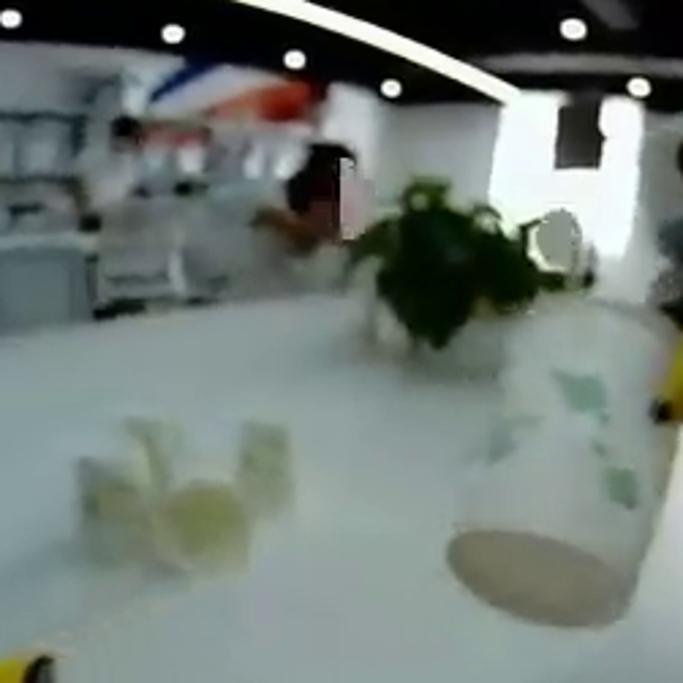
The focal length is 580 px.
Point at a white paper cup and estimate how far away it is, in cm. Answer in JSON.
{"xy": [567, 480], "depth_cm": 13.5}
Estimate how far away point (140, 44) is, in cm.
427.0
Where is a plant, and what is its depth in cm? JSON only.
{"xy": [453, 268], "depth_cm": 79.9}
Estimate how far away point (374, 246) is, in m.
0.899
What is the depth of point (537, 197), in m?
5.525
